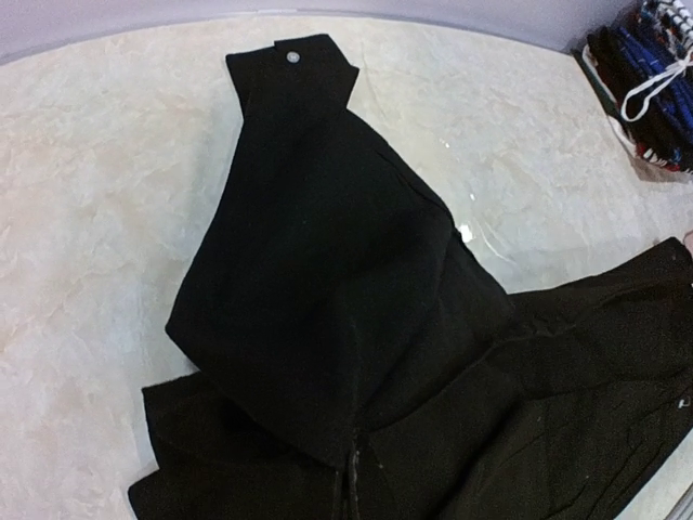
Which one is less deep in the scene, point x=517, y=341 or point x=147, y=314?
point x=147, y=314
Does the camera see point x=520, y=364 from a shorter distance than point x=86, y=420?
nope
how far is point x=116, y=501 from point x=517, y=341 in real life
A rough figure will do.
33 cm
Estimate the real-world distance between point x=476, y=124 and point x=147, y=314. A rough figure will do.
34 cm
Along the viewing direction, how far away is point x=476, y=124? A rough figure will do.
35 cm
